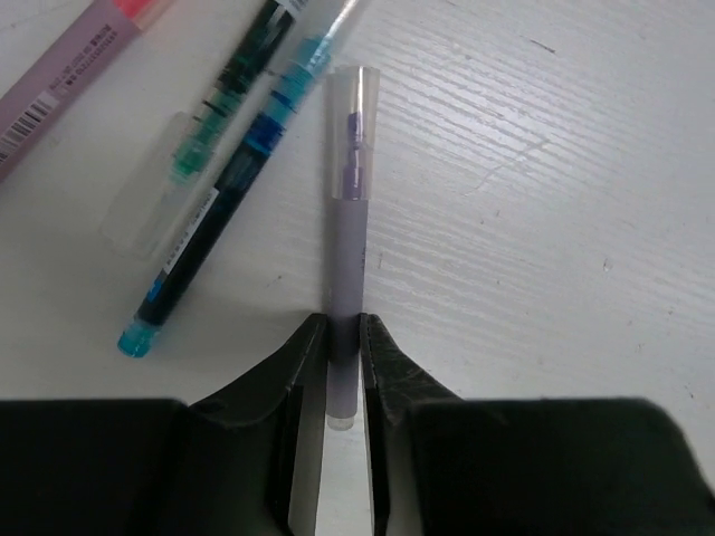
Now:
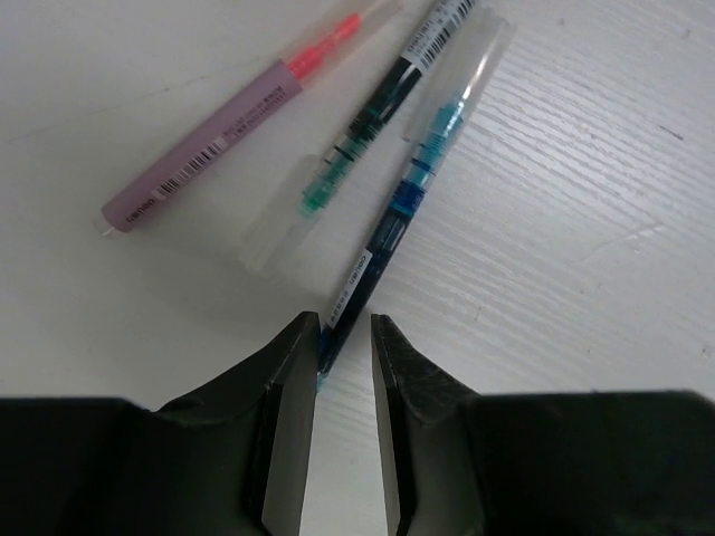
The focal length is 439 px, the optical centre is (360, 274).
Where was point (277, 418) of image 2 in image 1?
on the gripper
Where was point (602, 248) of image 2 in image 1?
[494, 174]
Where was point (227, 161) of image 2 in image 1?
[66, 124]
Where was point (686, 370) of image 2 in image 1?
[591, 286]
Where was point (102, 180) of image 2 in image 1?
out of view
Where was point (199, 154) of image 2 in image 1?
[23, 115]
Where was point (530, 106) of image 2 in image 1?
[398, 30]
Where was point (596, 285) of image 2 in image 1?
[494, 213]
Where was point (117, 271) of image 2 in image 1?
out of view
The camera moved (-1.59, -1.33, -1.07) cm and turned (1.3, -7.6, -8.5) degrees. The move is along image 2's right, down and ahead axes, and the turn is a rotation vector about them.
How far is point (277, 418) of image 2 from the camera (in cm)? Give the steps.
In image 1: it moves with the camera, so can't triangulate
Depth: about 8.1 cm
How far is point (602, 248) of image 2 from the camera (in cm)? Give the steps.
In image 1: (494, 174)
Lens distortion: small
With the camera's turn undone = (494, 174) rotated by (-1.3, 7.6, 8.5) degrees = (573, 206)
Shift in y = 206 - 248 = -42 px
Pixels from centre = 206 - 274 = -68 px
Depth = (focal length * move down - pixels from centre * move ahead) / shift = (439 * (-1.33) - (-68) * (-1.07)) / (-42) = (-583.87 - 72.76) / (-42) = -656.63 / (-42) = 15.6 cm
